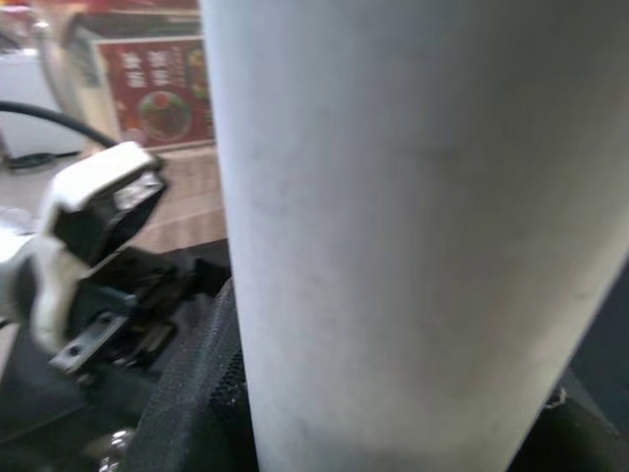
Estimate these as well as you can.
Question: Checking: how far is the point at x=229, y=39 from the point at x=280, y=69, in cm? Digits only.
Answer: 0.7

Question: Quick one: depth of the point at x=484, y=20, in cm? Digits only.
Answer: 3.4

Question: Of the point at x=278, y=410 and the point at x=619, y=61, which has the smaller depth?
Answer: point at x=619, y=61

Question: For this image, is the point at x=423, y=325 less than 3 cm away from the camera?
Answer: No.

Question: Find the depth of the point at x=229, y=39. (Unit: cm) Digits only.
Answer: 4.1

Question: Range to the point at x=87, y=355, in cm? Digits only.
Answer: 18.1

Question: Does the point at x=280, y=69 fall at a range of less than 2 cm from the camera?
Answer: No.

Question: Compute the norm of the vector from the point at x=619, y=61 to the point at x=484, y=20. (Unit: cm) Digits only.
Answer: 1.3

